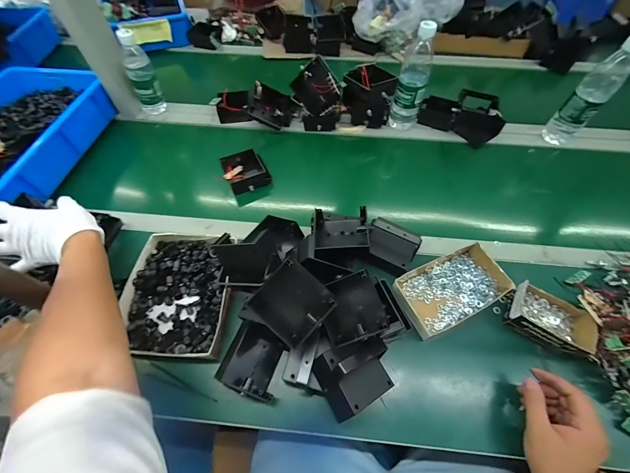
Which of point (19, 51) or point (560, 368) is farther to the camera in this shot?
point (19, 51)

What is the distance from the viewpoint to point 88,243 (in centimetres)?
40.6

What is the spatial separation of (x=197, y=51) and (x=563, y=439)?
125.8 cm

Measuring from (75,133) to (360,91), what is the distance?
0.646 m

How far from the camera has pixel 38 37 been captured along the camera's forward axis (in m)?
0.837

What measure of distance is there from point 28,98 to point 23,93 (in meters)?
0.022

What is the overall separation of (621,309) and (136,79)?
1.048 metres

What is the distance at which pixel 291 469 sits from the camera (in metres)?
0.492

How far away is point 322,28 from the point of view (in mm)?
876

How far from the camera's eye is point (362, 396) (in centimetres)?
36.0

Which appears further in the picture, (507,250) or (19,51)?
(19,51)

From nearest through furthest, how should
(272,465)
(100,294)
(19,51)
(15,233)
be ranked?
(100,294)
(15,233)
(272,465)
(19,51)

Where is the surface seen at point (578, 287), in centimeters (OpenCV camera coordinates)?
(45.0, 8.8, 48.2)

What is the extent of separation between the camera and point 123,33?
0.612m

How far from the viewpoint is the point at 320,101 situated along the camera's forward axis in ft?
2.206

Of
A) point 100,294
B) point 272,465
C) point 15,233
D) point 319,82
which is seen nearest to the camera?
point 100,294

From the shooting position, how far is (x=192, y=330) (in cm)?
44.0

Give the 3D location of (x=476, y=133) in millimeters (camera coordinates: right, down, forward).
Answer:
(383, -244, 666)

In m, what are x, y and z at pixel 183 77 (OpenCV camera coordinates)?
(-0.455, -0.552, 0.977)

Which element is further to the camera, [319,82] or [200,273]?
[319,82]

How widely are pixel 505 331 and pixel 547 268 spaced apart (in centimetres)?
14.5

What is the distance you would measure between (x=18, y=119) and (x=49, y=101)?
82 mm

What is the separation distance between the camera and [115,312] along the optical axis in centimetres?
36.1
